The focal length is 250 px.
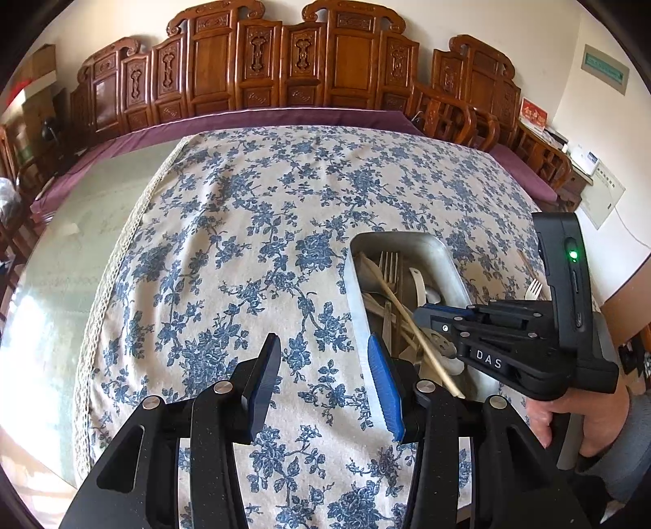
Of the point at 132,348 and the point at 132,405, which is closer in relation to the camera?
the point at 132,405

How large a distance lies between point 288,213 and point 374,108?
1099mm

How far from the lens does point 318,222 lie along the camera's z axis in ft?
1.178

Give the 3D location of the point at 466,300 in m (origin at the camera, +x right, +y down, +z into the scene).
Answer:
(0.152, 0.026, 0.239)

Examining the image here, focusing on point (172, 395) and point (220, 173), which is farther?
point (220, 173)

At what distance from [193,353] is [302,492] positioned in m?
0.177

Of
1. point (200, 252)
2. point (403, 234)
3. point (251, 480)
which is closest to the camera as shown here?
point (251, 480)

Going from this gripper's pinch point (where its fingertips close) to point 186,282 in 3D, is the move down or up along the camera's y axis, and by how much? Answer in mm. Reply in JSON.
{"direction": "up", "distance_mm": 28}

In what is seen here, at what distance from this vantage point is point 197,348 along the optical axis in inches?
9.22

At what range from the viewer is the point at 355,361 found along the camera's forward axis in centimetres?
24.4

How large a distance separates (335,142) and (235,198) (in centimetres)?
29.6

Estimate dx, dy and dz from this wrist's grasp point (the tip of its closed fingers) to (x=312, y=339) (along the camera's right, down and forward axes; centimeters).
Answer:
(-1.3, 3.0, 12.4)

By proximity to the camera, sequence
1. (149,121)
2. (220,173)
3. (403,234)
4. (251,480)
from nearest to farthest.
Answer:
(251,480)
(403,234)
(220,173)
(149,121)

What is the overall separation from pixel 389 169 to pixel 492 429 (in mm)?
510

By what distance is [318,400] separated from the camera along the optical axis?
21.8 centimetres

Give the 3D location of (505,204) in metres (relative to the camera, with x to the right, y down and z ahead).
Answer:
(0.436, -0.177, 0.473)

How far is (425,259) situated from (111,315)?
1.397 ft

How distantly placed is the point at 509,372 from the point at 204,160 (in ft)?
1.913

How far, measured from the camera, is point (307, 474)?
174mm

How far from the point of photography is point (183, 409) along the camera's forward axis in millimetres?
68

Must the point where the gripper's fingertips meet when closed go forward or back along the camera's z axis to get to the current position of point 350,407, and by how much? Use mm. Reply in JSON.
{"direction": "forward", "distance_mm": 85}

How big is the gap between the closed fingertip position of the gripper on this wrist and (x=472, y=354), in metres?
0.097

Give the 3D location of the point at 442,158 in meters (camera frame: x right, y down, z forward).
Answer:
(0.312, -0.316, 0.558)

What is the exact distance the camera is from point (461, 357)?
0.144 metres

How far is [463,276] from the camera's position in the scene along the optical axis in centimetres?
32.4

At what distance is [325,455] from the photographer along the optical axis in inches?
7.34

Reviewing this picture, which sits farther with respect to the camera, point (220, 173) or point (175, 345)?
point (220, 173)
